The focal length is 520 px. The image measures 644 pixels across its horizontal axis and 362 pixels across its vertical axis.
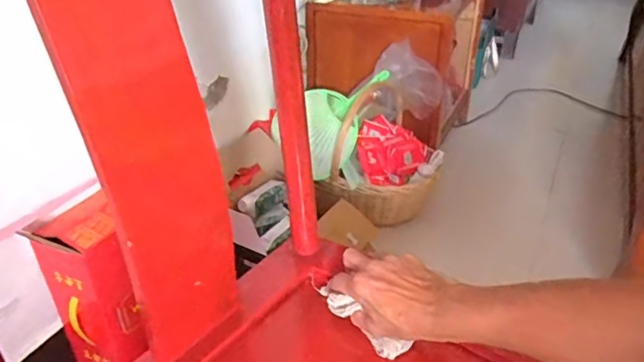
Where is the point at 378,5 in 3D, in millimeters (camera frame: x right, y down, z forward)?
(156, -480, 1425)

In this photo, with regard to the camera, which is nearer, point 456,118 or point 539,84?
point 456,118

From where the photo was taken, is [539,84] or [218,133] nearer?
[218,133]

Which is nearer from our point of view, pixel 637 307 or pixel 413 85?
pixel 637 307

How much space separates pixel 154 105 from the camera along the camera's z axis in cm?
43.8

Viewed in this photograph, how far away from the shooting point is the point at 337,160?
132.1cm

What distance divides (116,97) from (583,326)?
393 mm

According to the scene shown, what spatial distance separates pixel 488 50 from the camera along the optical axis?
92.32 inches

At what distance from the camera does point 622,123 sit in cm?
186.5

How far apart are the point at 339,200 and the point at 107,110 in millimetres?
879

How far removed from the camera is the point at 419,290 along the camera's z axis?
48.7cm

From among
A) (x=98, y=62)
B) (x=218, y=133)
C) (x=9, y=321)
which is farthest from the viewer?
(x=218, y=133)

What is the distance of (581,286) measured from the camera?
0.385m

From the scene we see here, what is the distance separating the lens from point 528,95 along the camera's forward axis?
2.137 m

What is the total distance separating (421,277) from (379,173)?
0.825 metres

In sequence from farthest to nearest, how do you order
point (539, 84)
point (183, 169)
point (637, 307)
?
point (539, 84), point (183, 169), point (637, 307)

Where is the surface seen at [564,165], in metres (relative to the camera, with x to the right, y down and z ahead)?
(0.838, -0.052, 1.799)

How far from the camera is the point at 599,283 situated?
1.261 feet

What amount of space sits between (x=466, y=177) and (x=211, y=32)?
1019 mm

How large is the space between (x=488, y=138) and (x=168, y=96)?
1.632 meters

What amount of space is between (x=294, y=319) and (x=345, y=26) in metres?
1.040

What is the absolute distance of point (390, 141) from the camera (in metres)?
1.369

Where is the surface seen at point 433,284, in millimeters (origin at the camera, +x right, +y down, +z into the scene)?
(104, 98, 488)
